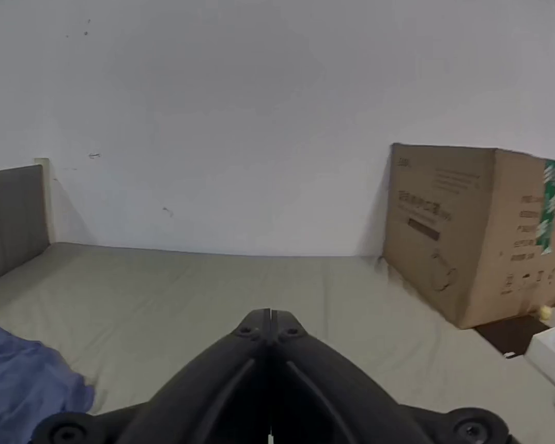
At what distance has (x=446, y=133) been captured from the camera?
1.140 metres

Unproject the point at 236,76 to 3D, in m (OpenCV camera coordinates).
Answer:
(-0.155, -0.555, 1.027)

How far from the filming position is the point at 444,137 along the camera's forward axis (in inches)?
45.12

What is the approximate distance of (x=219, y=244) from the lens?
3.905ft

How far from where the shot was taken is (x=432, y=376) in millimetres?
529

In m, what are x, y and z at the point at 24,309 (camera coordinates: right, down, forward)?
(-0.686, 0.264, 0.587)

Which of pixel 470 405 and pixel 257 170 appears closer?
pixel 470 405

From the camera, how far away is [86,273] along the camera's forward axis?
2.879 feet

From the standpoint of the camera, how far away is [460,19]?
0.984 m

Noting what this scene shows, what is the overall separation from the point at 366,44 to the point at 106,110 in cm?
111.0

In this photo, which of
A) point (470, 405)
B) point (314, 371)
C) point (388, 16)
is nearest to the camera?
point (314, 371)

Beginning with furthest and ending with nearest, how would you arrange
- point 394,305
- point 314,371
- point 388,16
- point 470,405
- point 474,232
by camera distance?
point 388,16
point 394,305
point 474,232
point 470,405
point 314,371

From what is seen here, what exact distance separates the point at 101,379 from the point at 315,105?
1102 millimetres

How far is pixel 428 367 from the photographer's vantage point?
55.7cm

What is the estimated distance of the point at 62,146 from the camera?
102.5 centimetres

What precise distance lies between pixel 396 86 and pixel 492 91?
0.556 m

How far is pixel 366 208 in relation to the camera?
1.206m

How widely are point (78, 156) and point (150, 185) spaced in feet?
1.194

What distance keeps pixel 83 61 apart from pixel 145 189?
636mm

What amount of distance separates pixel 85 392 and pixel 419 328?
0.787 metres

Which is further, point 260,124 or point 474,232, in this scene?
point 260,124

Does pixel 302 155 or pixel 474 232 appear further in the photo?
pixel 302 155

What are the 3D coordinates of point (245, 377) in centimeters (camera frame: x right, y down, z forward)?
(-0.9, 4.4, 7.6)
